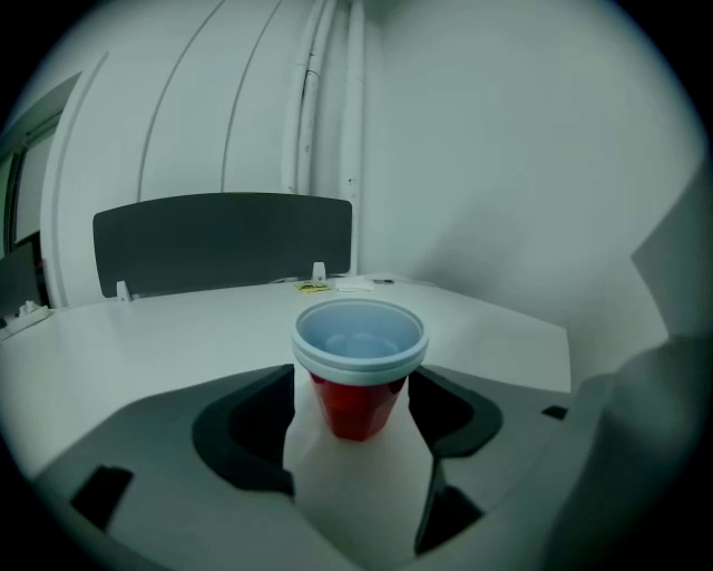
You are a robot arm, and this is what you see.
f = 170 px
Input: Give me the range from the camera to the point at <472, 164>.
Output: about 40.2 cm
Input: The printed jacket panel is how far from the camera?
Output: This photo doesn't show any printed jacket panel.
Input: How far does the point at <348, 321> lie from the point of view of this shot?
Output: about 10.0 cm
